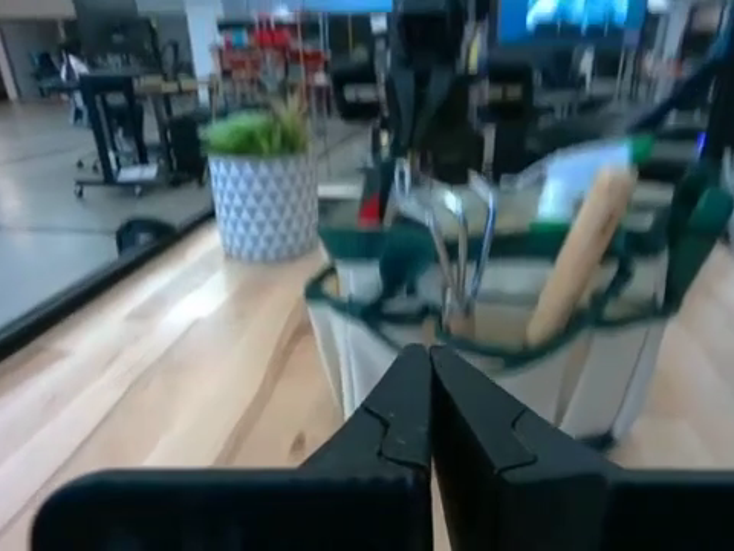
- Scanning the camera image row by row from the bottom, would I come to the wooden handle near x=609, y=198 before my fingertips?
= No
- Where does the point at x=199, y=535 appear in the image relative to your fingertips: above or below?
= Below
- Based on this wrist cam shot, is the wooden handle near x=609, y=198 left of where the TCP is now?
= No
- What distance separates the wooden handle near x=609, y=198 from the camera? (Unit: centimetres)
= 18.9
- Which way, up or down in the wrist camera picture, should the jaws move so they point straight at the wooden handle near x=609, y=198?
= up
